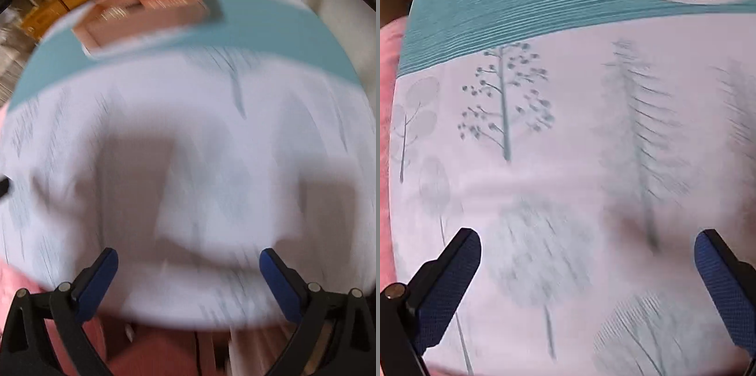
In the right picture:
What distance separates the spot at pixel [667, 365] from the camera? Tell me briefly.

Its depth is about 176 millimeters.

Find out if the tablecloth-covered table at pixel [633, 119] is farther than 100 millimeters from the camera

Yes

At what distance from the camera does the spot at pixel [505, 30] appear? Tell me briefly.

230 millimeters.

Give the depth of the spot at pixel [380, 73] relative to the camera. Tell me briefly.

It's roughly 445 millimeters from the lens.

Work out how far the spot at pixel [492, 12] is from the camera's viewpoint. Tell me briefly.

Its depth is about 236 millimeters.

